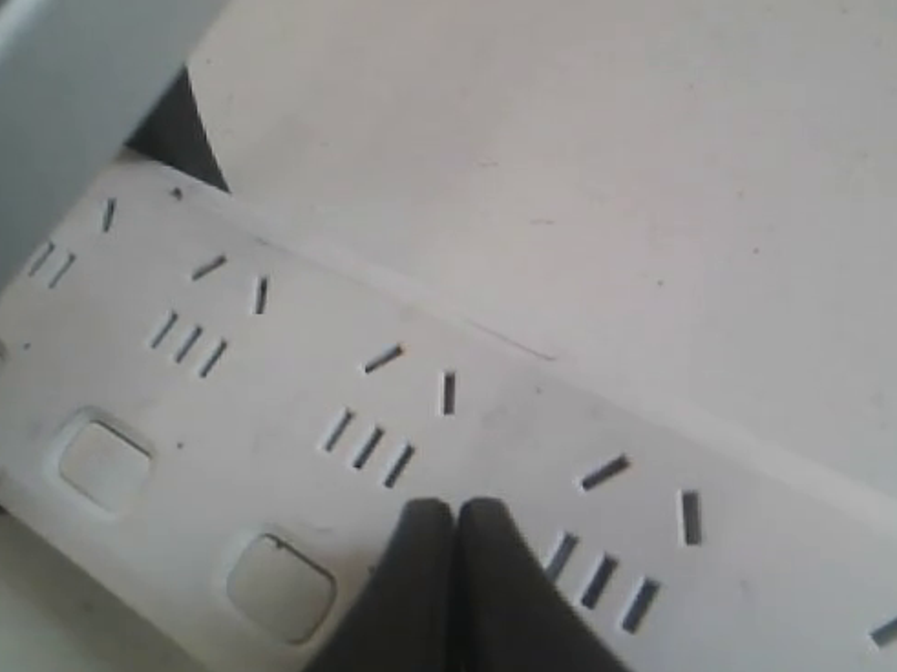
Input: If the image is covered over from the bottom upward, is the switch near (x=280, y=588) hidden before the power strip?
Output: Yes
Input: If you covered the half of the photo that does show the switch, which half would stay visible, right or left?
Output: Right
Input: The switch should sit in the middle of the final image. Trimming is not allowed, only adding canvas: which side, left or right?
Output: Left
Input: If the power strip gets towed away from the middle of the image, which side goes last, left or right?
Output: Right
